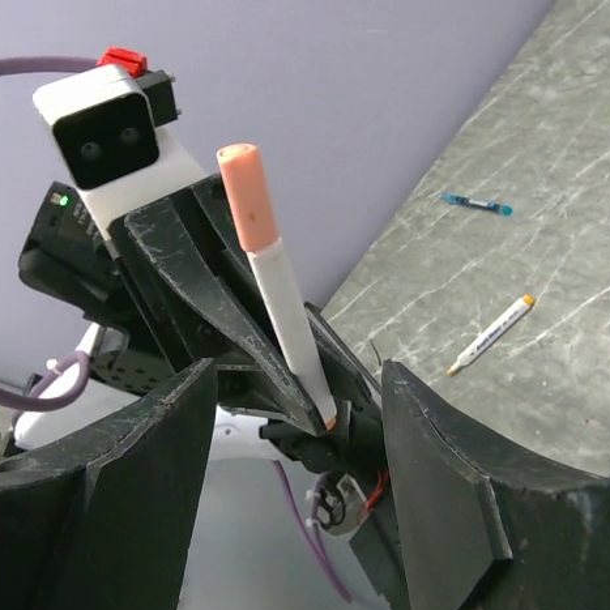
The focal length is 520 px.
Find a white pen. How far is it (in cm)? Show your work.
Position in the image: (520, 307)
Edge pixels: (447, 374), (532, 297)
Size in pixels = √((532 − 447)² + (374 − 297)²) = 115 px
Actual size ≈ 11.4 cm
Depth = focal length × actual size / size in pixels = 520 × 11.4 / 115 = 51.5 cm
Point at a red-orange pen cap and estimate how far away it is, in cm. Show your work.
Position in the image: (239, 160)
Edge pixels: (235, 144), (260, 249)
Size in pixels = √((260 − 235)² + (249 − 144)²) = 108 px
Actual size ≈ 3.2 cm
Depth = focal length × actual size / size in pixels = 520 × 3.2 / 108 = 15.4 cm
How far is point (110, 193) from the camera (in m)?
0.235
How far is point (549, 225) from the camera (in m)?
0.531
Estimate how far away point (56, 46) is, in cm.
54.9
